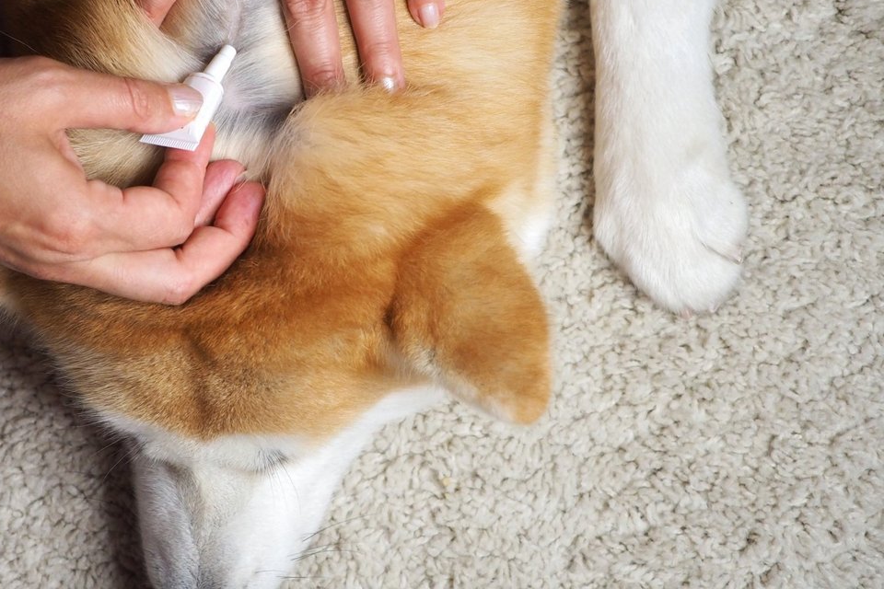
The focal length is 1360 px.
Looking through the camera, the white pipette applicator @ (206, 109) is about 500mm away.
